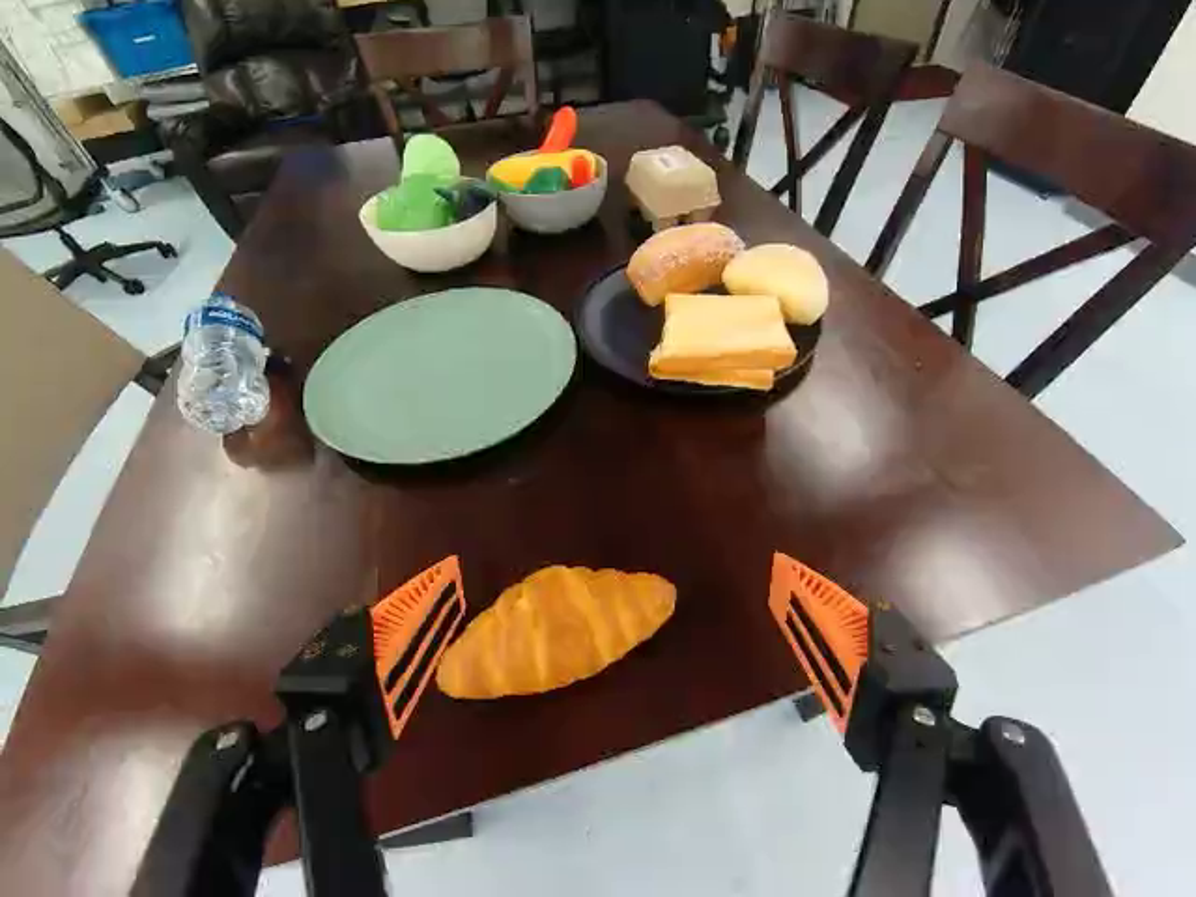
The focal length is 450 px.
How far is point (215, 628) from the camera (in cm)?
29.1
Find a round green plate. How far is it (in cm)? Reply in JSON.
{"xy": [441, 374], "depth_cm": 44.0}
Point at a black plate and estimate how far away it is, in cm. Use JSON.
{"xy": [617, 326], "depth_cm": 48.2}
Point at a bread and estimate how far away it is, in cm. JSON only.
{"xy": [563, 625], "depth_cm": 24.5}
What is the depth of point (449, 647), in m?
0.258
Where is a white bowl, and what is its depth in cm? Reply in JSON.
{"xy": [438, 251], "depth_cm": 53.4}
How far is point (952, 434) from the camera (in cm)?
36.9
